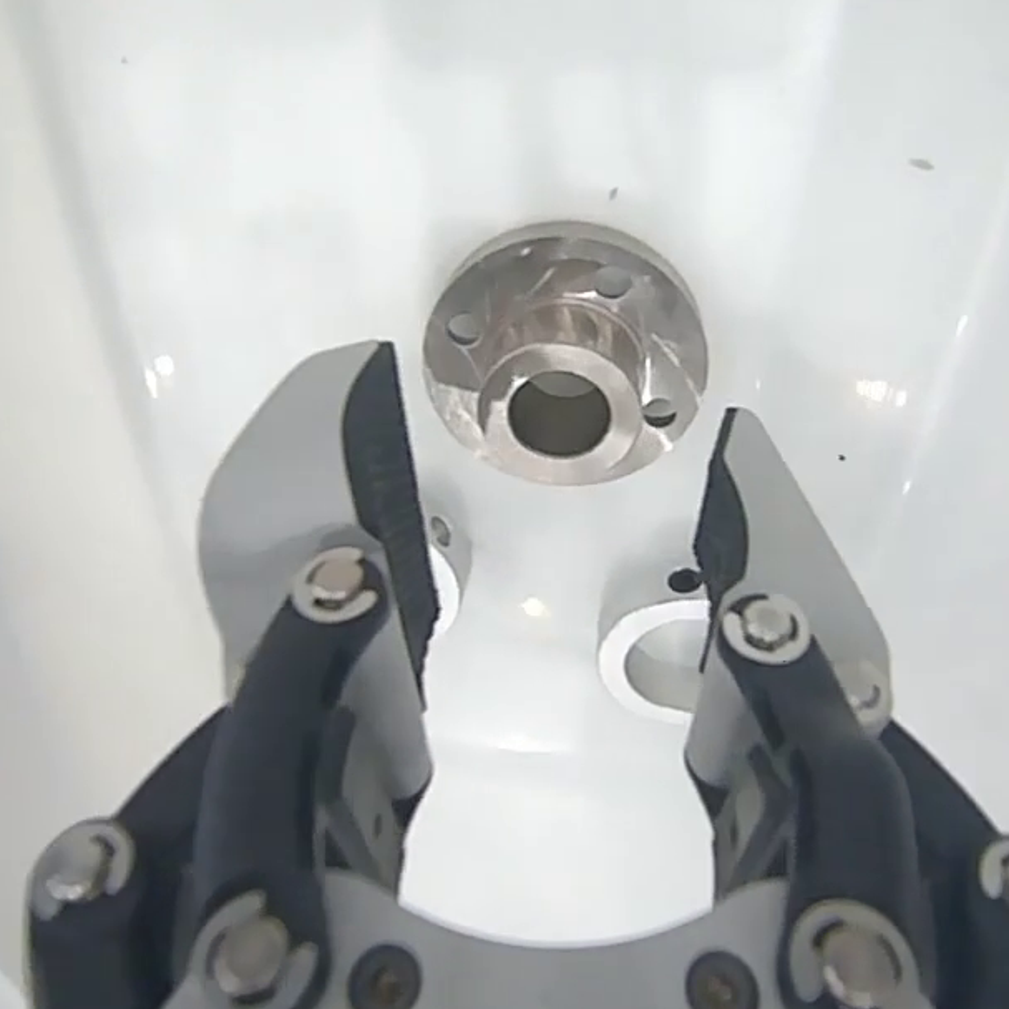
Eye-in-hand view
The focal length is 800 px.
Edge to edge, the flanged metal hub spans 0.054 meters.
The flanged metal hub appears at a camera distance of 0.137 meters.
